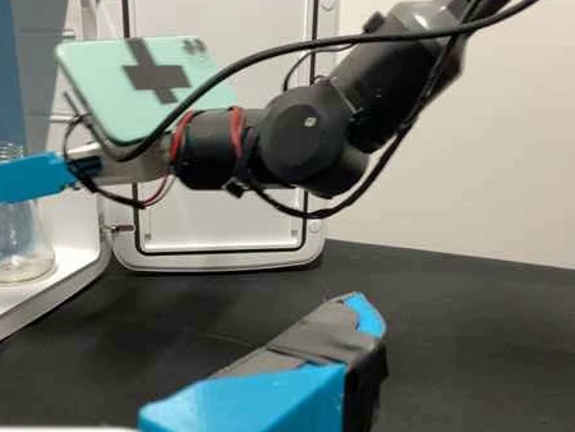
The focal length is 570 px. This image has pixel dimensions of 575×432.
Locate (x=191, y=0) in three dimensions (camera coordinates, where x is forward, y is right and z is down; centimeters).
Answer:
(63.3, -10.4, -23.0)

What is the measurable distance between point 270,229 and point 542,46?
418mm

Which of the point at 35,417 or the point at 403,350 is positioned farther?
the point at 403,350

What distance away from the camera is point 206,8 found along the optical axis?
63.9 cm

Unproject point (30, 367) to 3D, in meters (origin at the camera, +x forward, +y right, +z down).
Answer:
(0.478, -0.219, 0.129)

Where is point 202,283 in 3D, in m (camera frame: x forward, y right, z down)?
(0.680, -0.102, 0.081)

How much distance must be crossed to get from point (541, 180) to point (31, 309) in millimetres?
664

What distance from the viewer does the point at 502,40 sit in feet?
2.522

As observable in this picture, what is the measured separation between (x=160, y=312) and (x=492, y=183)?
49.9cm

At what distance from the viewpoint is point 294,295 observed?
659 millimetres

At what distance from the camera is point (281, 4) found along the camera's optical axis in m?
0.658

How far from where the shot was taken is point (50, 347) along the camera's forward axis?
51.4 cm

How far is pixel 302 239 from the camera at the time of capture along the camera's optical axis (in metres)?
0.740

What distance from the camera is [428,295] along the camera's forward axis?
2.260 feet

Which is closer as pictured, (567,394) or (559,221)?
(567,394)

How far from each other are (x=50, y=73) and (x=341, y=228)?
1.492 ft

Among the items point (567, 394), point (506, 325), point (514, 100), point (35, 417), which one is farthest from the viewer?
point (514, 100)

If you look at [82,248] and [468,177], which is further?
[468,177]

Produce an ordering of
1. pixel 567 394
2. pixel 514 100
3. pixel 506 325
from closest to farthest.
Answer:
1. pixel 567 394
2. pixel 506 325
3. pixel 514 100

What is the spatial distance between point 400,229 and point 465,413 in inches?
16.86

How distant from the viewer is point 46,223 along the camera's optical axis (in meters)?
0.668

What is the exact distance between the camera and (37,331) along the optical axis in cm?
53.9

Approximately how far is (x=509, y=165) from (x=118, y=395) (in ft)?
1.994
